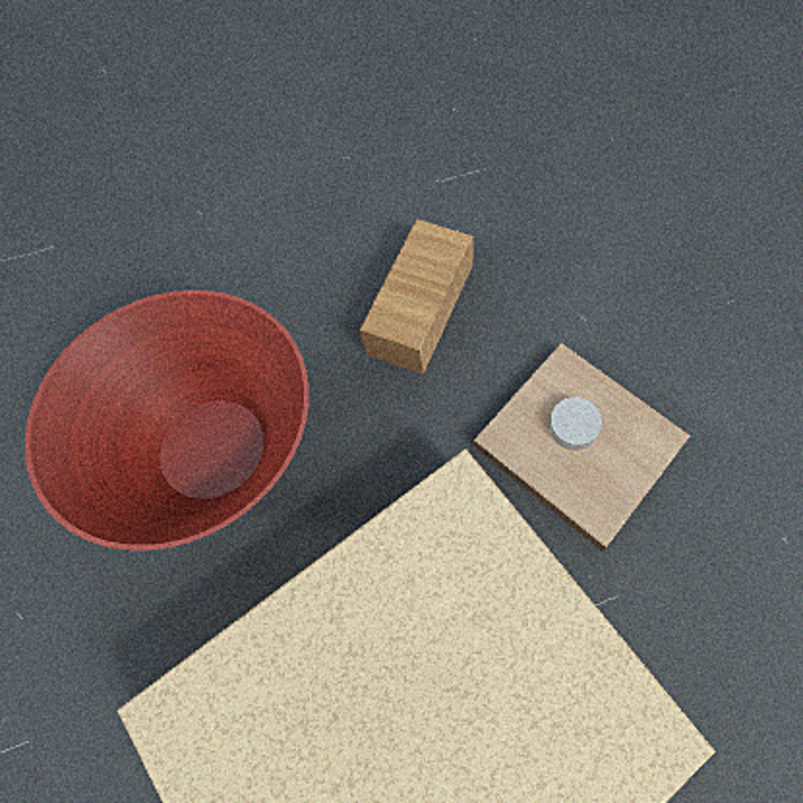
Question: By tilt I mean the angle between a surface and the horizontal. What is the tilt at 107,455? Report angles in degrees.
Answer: about 58 degrees

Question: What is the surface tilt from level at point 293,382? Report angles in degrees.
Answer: about 58 degrees

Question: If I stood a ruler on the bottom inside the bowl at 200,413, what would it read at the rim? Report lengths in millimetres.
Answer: about 43 mm

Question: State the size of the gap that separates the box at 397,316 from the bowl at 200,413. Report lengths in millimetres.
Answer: about 35 mm

